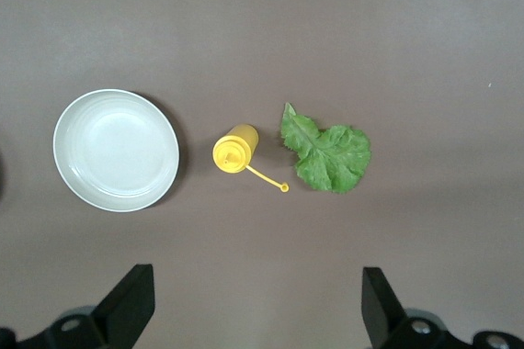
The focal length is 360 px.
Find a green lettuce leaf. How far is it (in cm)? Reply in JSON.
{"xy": [328, 158], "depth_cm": 56.5}
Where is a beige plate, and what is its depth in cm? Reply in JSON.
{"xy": [115, 151], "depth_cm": 57.5}
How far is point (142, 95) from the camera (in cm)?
56.4
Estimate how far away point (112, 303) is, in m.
0.12
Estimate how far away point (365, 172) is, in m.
0.59
